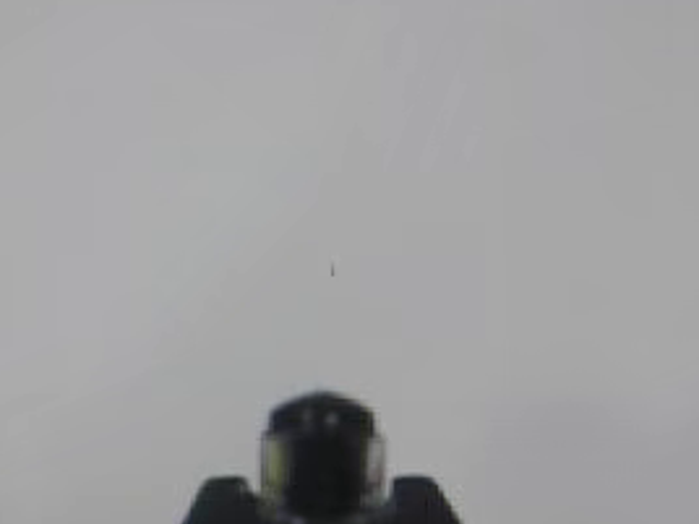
The estimated depth of the spot at pixel (x=535, y=61) from the camera is five hundred forty-five millimetres.
The estimated depth of the spot at pixel (x=676, y=316) from the camera is four hundred eight millimetres.
The estimated depth of the spot at pixel (x=595, y=324) from the camera is four hundred twelve millimetres.
The estimated depth of the spot at pixel (x=622, y=407) from the camera is three hundred eighty-one millimetres.
The estimated depth of the spot at pixel (x=74, y=358) from the camera is four hundred thirty-five millimetres.
The estimated depth of the spot at pixel (x=629, y=84) from the camera is five hundred twenty millimetres.
The spot at pixel (x=35, y=496) lies at roughly three hundred eighty-seven millimetres from the camera.
The Euclidean distance from the spot at pixel (x=622, y=407) to the spot at pixel (x=535, y=61) measures two hundred eight millimetres.
